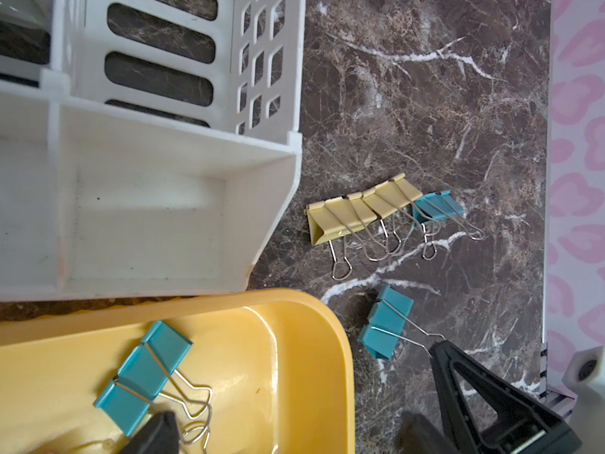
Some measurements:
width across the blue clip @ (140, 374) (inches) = 1.0
